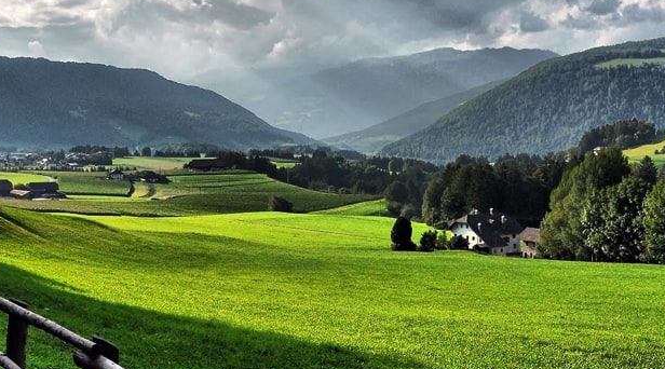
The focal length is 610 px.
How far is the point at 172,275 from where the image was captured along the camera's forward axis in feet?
137

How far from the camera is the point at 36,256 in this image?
137 ft

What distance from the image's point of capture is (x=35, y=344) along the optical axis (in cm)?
1582

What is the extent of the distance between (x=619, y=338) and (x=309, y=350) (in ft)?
41.3

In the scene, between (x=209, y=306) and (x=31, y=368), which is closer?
(x=31, y=368)

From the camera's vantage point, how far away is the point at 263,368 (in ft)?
55.3

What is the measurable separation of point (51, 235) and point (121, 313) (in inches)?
1346

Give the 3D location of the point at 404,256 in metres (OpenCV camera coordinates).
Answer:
(7.95, 7.99, 68.56)

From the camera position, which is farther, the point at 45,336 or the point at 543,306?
the point at 543,306

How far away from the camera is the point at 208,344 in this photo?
757 inches

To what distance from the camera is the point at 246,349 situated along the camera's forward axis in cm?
1898

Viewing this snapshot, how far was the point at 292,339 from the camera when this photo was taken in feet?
68.3

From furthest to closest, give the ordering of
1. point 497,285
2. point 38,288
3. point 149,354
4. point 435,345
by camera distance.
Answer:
1. point 497,285
2. point 38,288
3. point 435,345
4. point 149,354

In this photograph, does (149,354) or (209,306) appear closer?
(149,354)

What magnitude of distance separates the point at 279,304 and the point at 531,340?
1237 cm

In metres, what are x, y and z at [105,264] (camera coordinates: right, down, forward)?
(-16.40, 5.80, 43.74)

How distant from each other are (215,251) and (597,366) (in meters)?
44.7

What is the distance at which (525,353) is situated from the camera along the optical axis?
20.6 m

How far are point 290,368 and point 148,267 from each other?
103 feet

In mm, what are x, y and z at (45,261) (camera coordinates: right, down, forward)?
(-18743, 5050, 39521)

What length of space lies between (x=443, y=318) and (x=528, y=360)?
8.01 m

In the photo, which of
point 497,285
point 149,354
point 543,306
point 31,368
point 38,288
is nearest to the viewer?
point 31,368

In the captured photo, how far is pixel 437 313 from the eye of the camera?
29.7m
